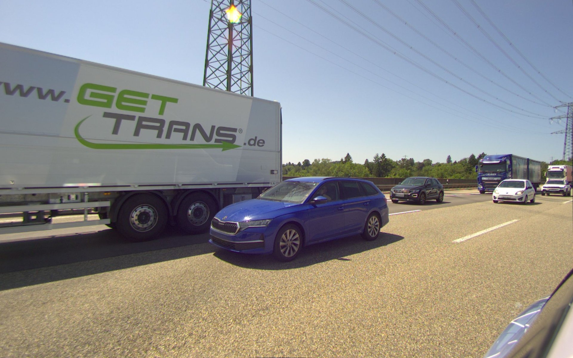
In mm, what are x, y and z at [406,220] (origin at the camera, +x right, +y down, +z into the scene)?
(4225, 1471, 10093)

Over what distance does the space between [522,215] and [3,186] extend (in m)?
15.9

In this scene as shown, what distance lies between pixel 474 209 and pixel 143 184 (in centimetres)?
1418

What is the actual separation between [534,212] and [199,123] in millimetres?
14347

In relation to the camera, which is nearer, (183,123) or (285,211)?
(285,211)

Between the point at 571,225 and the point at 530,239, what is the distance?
374cm

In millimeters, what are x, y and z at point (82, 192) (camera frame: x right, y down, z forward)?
(-4217, 345, 6249)

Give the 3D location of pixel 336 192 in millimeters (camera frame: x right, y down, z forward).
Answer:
(1173, 348, 6441)

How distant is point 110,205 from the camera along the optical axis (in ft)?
21.8

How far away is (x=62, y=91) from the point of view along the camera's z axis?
18.3 ft

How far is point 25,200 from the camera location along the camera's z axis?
5.68 m

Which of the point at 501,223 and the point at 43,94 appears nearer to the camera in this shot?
the point at 43,94

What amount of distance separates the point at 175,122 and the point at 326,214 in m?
4.08

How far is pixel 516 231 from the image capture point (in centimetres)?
818

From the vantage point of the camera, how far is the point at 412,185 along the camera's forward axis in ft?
55.6

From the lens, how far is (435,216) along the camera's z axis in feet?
36.8

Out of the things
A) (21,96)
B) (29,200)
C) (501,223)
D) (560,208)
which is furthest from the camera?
(560,208)

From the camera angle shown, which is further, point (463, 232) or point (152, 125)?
point (463, 232)

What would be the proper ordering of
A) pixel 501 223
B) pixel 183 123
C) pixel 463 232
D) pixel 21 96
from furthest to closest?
pixel 501 223 → pixel 463 232 → pixel 183 123 → pixel 21 96

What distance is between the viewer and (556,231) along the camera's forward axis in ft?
26.7

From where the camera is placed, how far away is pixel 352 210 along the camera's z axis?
6.34m

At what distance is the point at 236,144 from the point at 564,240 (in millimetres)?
8326

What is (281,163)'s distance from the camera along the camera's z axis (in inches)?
359
